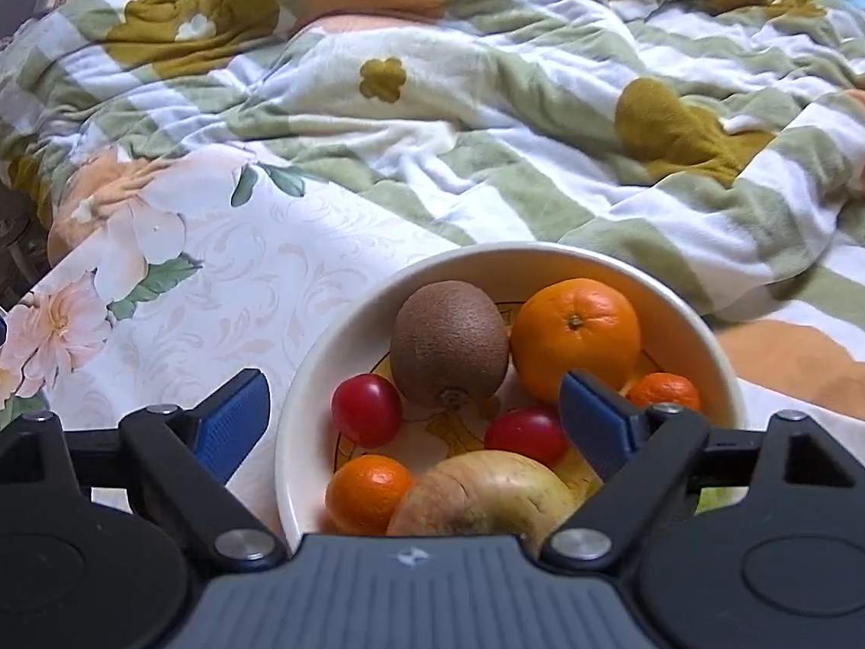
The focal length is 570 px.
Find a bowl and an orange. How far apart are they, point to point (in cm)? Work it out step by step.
Bowl: at (677, 344), depth ≈ 23.3 cm
Orange: at (579, 323), depth ≈ 22.4 cm
Difference in the image plane ≈ 5.2 cm
Depth difference = 23.3 − 22.4 = 0.9 cm
Straight-line distance = √(difference in the image plane² + depth difference²) = √(5.2² + 0.9²) = 5.3 cm
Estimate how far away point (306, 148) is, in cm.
70.4
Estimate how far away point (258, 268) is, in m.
0.334
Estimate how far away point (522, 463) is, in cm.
18.2
